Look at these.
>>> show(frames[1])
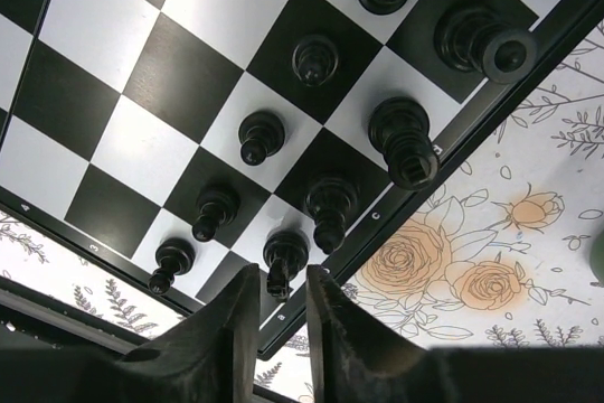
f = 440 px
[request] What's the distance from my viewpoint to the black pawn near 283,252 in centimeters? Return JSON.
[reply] {"estimate_cm": 16.5}
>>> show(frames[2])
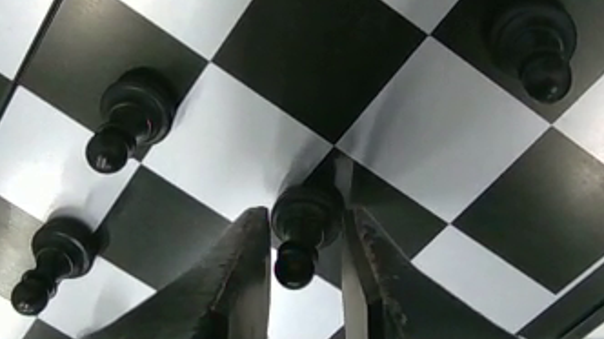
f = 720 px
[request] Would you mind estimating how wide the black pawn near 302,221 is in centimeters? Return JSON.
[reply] {"estimate_cm": 1.2}
